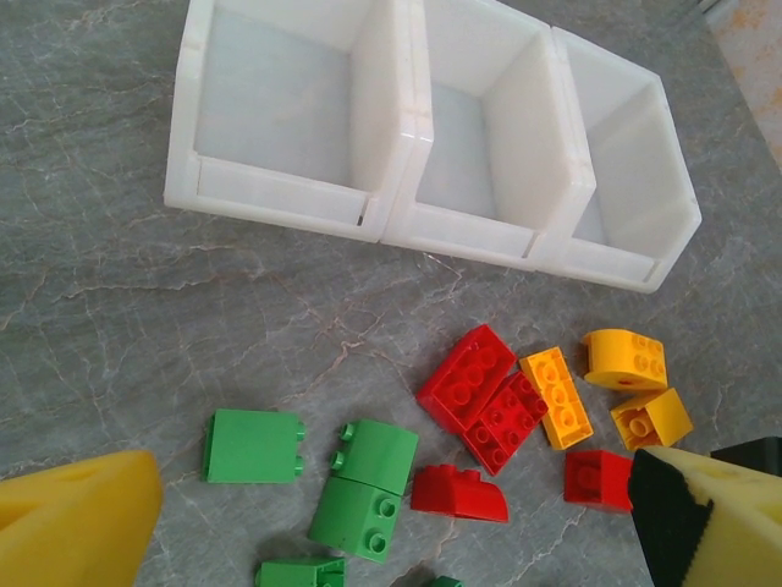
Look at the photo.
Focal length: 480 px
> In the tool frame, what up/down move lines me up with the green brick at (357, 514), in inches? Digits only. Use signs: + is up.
-4.9
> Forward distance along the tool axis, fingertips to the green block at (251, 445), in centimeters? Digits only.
9.6
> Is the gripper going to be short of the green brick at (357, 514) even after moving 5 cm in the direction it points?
yes
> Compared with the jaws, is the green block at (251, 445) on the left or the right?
left
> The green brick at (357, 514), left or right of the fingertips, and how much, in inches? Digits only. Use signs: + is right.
-0.6
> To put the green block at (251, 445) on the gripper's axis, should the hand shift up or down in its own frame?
down
